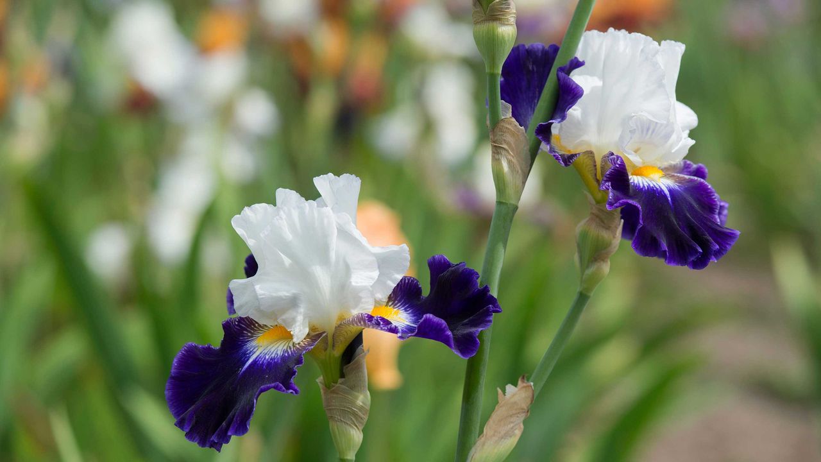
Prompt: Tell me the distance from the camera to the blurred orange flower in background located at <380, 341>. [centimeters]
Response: 74.0 cm

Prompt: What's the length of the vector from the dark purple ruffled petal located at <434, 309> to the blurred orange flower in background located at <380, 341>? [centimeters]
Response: 30.9 cm

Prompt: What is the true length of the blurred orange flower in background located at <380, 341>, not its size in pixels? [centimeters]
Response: 13.2 cm

